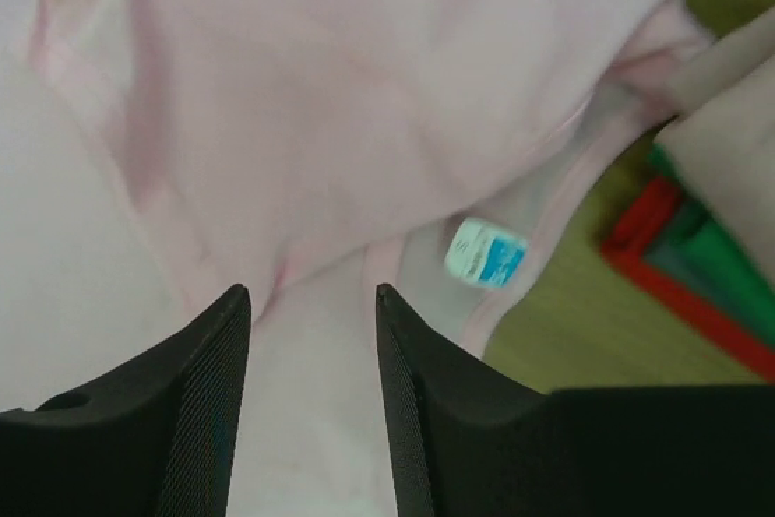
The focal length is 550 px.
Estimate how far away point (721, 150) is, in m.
0.141
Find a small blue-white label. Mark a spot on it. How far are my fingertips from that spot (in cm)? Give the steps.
Where the fingertips would meet: at (309, 296), depth ≈ 14.9 cm
Small blue-white label: at (485, 253), depth ≈ 21.8 cm
Ahead = object depth - fingertip depth = 21.8 - 14.9 = 6.9 cm
Right of the fingertips ≈ 6.7 cm
Down from the fingertips ≈ -0.8 cm
Straight-line distance = sqrt(ahead^2 + right^2 + down^2) = sqrt(6.9^2 + 6.7^2 + (-0.8)^2) = 9.7 cm
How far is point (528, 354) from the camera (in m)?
0.236
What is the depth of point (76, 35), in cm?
21.3
